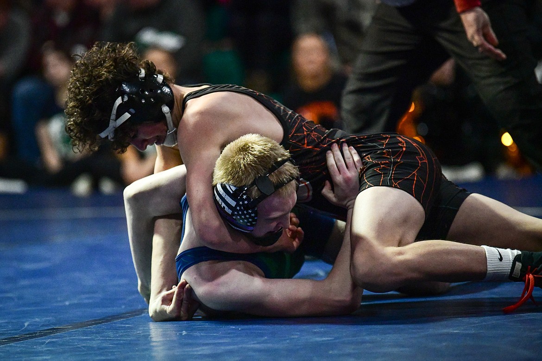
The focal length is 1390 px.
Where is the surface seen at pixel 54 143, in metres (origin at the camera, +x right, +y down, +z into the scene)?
(-2.59, -0.44, 16.62)

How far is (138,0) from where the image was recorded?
15.6 metres

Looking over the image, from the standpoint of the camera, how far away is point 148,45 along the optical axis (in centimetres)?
1486

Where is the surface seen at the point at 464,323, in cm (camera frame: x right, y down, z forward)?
(61, 45, 434)

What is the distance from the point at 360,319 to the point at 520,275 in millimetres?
579

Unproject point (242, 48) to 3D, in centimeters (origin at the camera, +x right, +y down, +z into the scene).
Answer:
(-35, -158, 1662)

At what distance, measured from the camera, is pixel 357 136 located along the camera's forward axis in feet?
18.1

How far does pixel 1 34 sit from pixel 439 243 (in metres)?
13.5

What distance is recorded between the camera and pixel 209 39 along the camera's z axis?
1739cm

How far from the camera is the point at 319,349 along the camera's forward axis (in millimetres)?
3836

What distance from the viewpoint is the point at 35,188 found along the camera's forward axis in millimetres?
16719

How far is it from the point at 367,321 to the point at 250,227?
0.54 m

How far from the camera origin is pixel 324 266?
23.4ft

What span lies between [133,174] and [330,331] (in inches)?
409

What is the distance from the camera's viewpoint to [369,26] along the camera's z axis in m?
7.18

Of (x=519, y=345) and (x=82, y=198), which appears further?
(x=82, y=198)

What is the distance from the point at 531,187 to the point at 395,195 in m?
7.19

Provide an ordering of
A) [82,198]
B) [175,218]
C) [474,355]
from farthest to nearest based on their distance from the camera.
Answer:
[82,198] > [175,218] > [474,355]

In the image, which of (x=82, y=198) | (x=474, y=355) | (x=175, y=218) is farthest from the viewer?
(x=82, y=198)

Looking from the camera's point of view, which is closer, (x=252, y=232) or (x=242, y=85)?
(x=252, y=232)

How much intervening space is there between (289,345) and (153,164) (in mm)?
10309

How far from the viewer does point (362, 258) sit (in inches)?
188

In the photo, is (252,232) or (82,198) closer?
(252,232)
